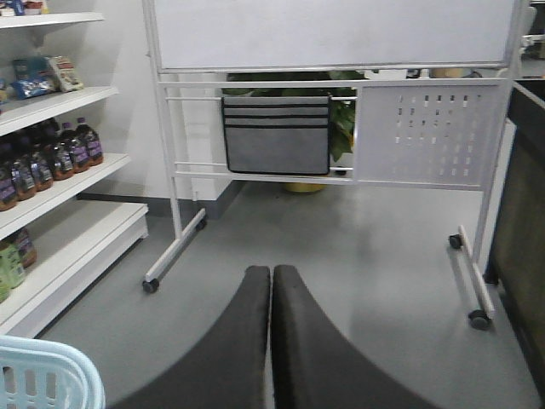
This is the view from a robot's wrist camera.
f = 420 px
- d(the point at (x=28, y=325), the basket at (x=51, y=366)): 1.27 metres.
- 3D dist the point at (x=48, y=75) to the point at (x=65, y=251): 0.73 metres.
- farthest of the basket at (x=51, y=366) and the point at (x=65, y=251): The point at (x=65, y=251).
- the point at (x=502, y=209) vs the point at (x=277, y=323) depth delta: 1.37 metres.
- nearer to lens (the point at (x=173, y=113) / the point at (x=28, y=325)): The point at (x=28, y=325).
- the point at (x=353, y=285) depth (from camera): 1.63 metres.
- estimated 3D distance, the point at (x=173, y=113) to the point at (x=277, y=323): 1.91 metres.
